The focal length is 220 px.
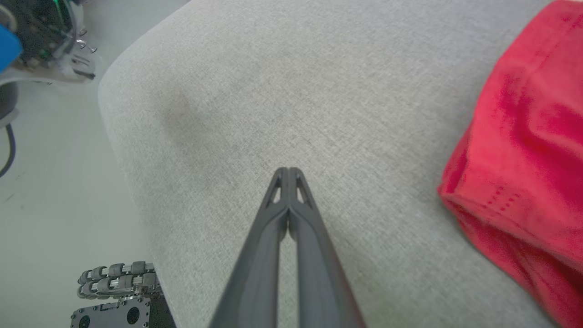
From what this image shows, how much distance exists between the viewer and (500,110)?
96 mm

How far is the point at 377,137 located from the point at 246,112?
11.4cm

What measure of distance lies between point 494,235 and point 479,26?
0.598 ft

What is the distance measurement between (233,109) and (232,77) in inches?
1.70

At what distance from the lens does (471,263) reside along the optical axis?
110 mm

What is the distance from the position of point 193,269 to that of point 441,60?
0.244m

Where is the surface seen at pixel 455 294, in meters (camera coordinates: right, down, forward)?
(0.083, 0.067, 0.107)

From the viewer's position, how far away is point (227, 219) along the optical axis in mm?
164

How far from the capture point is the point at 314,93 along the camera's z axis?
0.187 meters

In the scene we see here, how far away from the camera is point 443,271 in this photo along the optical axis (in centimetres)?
11.2

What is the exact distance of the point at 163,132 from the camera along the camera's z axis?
8.85 inches

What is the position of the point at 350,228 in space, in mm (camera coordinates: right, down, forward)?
(37, 41, 135)

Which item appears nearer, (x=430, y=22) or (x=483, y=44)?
(x=483, y=44)

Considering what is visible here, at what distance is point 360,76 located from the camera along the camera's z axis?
0.183 metres

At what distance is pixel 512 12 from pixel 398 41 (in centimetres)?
10.8

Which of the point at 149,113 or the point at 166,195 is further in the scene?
the point at 149,113

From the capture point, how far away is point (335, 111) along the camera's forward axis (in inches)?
6.82

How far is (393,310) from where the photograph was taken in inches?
4.40

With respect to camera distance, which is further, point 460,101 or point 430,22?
point 430,22

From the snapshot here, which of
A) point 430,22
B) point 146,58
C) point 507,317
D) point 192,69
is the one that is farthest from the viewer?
point 146,58

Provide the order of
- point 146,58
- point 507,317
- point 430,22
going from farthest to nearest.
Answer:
point 146,58 > point 430,22 > point 507,317

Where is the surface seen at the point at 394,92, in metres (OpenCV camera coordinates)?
(0.079, -0.051, 0.167)
